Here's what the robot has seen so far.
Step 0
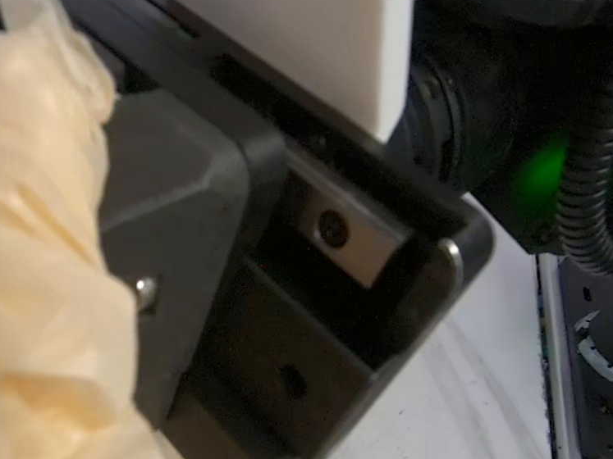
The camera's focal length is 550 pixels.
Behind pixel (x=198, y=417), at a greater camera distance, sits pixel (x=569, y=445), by 0.343 m.
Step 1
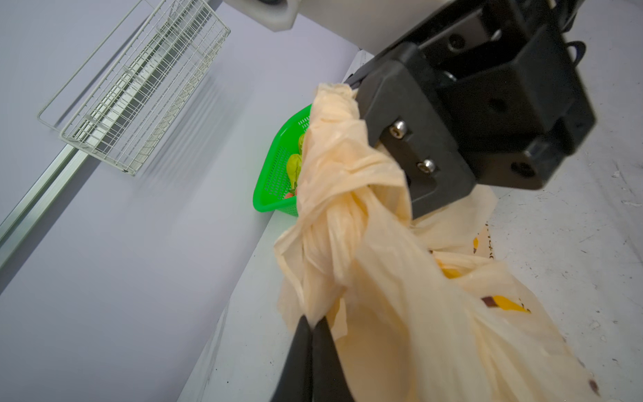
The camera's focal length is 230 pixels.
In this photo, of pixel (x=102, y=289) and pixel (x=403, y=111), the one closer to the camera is pixel (x=403, y=111).
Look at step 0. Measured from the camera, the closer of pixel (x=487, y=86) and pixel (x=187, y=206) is pixel (x=187, y=206).
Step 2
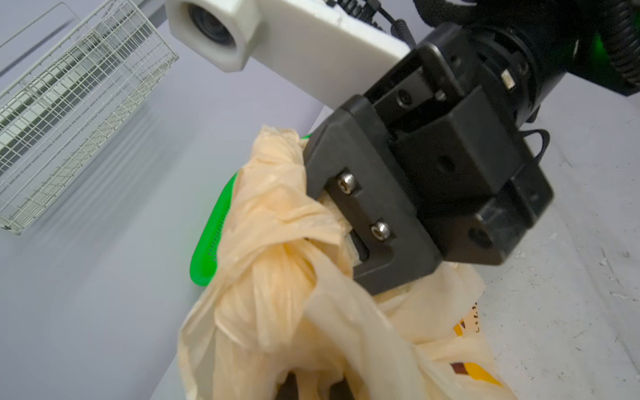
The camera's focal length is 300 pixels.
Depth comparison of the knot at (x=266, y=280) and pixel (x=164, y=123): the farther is pixel (x=164, y=123).
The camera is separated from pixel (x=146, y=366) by 0.519 m.
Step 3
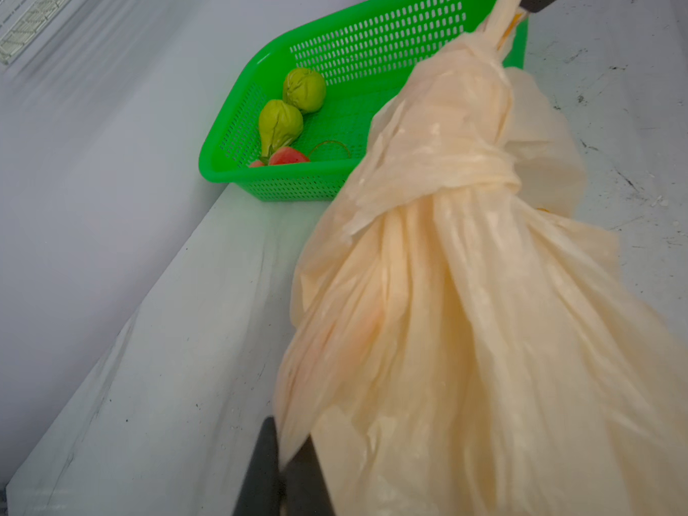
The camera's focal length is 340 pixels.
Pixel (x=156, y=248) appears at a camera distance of 0.517 m.
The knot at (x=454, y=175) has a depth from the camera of 0.096 m.
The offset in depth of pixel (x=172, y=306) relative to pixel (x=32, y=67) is 0.145 m.
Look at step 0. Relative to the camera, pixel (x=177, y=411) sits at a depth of 0.109 m.
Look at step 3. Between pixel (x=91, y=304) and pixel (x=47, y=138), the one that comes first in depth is pixel (x=47, y=138).
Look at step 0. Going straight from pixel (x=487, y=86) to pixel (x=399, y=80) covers 0.074 m.
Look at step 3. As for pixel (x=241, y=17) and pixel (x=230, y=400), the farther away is pixel (x=241, y=17).
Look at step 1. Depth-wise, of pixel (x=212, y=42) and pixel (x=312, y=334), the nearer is pixel (x=312, y=334).
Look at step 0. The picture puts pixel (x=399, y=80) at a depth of 0.097 m.
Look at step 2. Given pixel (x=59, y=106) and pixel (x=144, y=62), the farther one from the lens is pixel (x=144, y=62).
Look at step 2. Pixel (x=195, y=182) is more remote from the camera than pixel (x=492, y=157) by 0.501 m.
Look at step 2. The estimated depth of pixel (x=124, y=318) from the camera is 0.497 m.
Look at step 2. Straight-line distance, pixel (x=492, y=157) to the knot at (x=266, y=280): 0.073 m.
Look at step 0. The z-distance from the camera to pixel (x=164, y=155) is 0.077 m.
